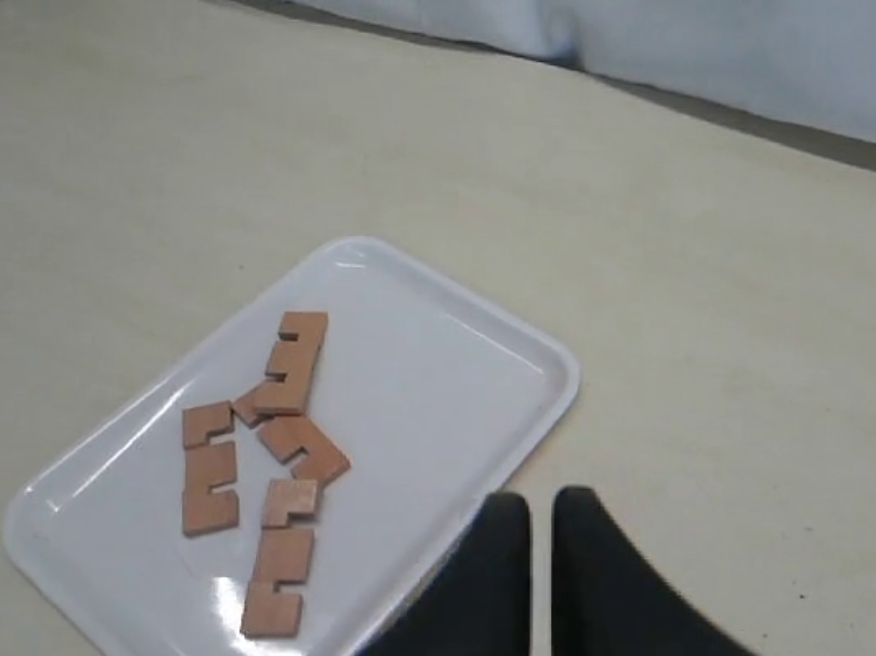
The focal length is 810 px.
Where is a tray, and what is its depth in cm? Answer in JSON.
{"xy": [437, 389], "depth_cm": 45.3}
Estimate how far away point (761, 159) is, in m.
0.565
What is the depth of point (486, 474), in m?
0.416
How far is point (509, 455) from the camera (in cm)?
42.0
